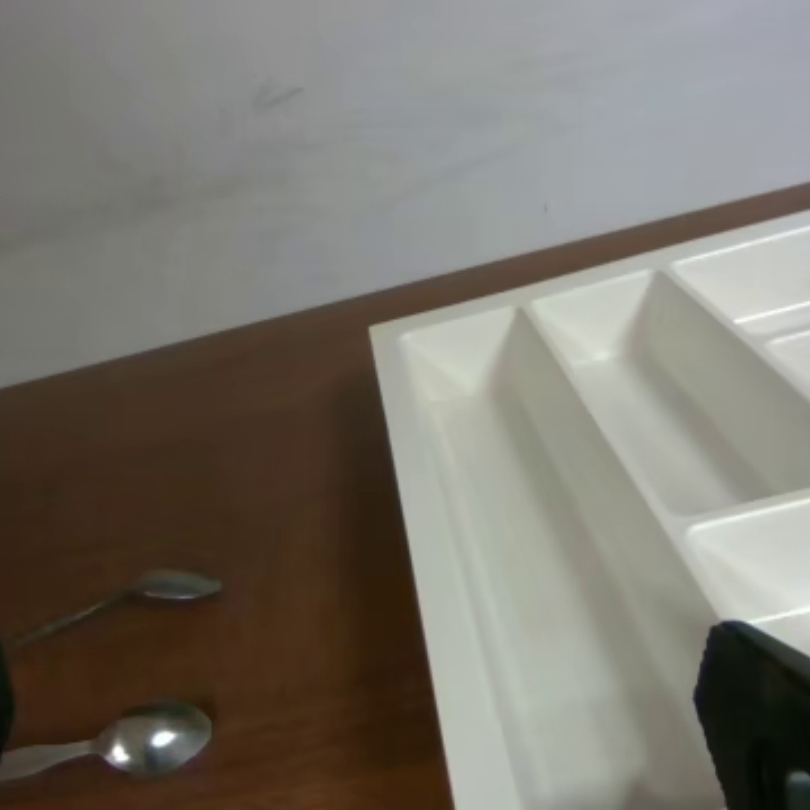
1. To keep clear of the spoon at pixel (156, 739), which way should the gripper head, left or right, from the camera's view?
right
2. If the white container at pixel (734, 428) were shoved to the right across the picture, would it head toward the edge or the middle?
the edge
